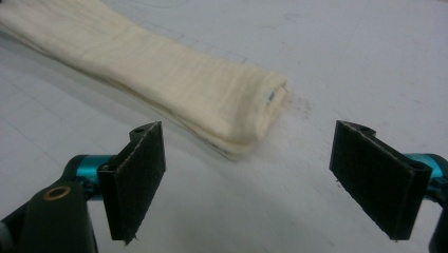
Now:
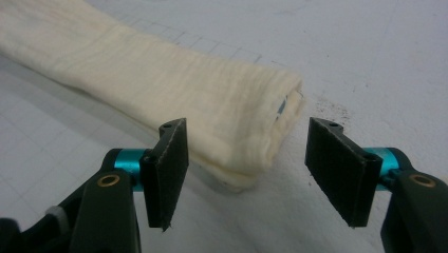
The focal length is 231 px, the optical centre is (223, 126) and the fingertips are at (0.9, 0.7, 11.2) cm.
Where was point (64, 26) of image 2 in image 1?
[88, 24]
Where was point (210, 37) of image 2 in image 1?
[206, 41]
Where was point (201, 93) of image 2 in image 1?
[207, 85]
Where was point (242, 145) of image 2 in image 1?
[241, 122]
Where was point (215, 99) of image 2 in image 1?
[218, 90]
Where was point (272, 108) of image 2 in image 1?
[264, 96]
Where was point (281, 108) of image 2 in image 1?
[271, 96]
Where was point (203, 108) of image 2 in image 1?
[209, 96]
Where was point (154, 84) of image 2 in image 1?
[169, 75]
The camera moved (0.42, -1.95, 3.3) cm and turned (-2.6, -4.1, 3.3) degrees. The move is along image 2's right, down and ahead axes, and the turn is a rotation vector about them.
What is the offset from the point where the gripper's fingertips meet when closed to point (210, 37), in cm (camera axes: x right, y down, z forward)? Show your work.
In image 1: (206, 41)
Lens distortion: small
With the camera's turn undone = (206, 41) rotated by (2.6, 4.1, -3.3) degrees = (217, 30)
Disparity in x = 217 − 210 = 7 px, too small to triangulate
Depth ≈ 20.0 cm
Right of the camera = (x − centre x) × depth / focal length = (210 − 223) × 20.0 / 231 = -1.1 cm
Down from the camera = (y − centre y) × depth / focal length = (37 − 126) × 20.0 / 231 = -7.7 cm
Offset = (right, down, depth) − fingertips = (-1.1, -7.7, 20.0) − (0.9, 0.7, 11.2) = (-2.0, -8.4, 8.8) cm
Between the fingers? no
